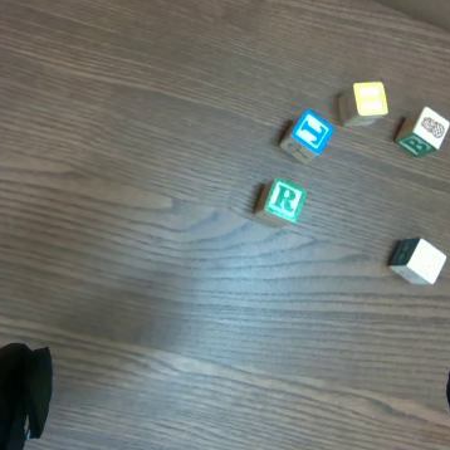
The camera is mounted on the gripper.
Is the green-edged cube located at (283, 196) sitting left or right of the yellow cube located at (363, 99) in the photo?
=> left
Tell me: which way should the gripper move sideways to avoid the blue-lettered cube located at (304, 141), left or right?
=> left
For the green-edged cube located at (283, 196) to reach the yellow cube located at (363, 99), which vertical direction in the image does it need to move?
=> up
